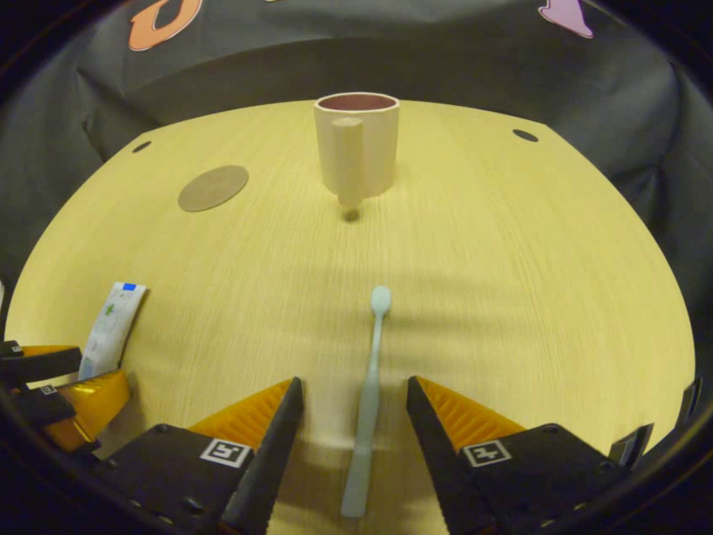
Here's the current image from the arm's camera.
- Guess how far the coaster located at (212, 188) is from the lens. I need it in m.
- It's about 0.272 meters away.
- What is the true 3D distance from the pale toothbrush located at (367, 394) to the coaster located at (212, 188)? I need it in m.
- Somewhere around 0.289 meters.
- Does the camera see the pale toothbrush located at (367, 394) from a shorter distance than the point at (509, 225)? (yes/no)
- yes
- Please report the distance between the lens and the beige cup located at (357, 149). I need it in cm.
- The beige cup located at (357, 149) sits about 17.3 centimeters away.
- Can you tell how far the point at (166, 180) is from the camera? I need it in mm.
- 298 millimeters, roughly.
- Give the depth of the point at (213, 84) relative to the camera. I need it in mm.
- About 410 millimeters.
